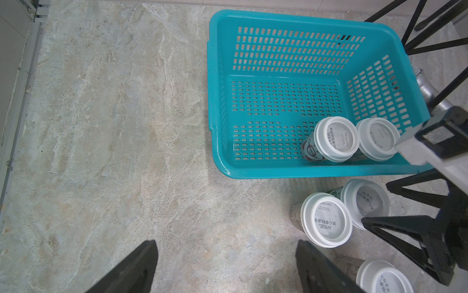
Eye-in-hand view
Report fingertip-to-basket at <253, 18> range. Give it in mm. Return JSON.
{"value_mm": 311}
